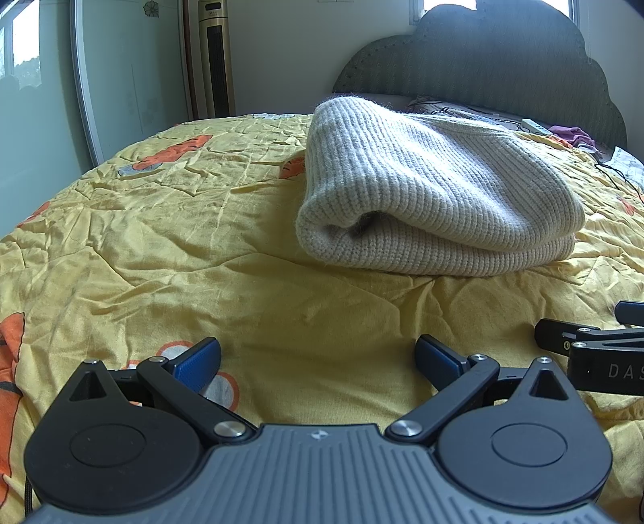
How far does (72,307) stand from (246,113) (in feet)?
4.759

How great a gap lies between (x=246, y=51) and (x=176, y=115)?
46.6cm

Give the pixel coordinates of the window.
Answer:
[429, 4]

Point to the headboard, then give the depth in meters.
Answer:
[502,65], 1.081 meters

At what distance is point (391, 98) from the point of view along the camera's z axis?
1.295 meters

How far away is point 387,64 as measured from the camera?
118.7cm

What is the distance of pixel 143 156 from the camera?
44.8 cm

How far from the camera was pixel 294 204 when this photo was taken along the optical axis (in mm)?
266

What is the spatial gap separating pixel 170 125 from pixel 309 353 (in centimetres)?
143.8

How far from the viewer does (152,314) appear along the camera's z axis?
0.158 metres

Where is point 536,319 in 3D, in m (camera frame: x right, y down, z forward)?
(0.139, 0.033, 0.154)

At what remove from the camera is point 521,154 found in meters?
0.181

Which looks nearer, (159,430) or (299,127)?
(159,430)

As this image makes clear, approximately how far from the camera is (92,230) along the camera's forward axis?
0.244 metres

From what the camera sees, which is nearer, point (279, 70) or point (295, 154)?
point (295, 154)

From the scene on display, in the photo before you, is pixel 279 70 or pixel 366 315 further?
pixel 279 70

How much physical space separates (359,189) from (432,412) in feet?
0.350

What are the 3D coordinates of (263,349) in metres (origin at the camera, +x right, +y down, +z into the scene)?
(-0.028, 0.041, 0.145)

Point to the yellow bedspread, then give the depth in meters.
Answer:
(160, 262), 0.200 meters

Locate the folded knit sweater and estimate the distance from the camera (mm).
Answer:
(435,201), 147 mm

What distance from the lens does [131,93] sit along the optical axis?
33.07 inches
